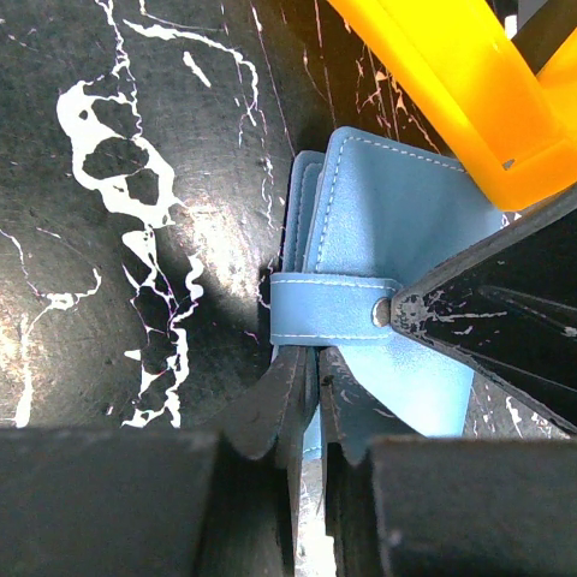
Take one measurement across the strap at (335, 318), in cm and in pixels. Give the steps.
True size ≈ 2.1 cm
Opposite edges: (335, 275), (335, 344)
Size in the image = 344 - 275 = 69 px
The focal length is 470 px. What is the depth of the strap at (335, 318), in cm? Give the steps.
Depth = focal length × true size / size in the image = 470 × 2.1 / 69 = 14.3 cm
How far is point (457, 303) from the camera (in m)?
0.127
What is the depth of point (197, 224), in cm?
14.4
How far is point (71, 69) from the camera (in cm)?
12.6
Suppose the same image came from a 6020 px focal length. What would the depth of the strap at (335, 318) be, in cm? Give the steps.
Depth = focal length × true size / size in the image = 6020 × 2.1 / 69 = 183.2 cm
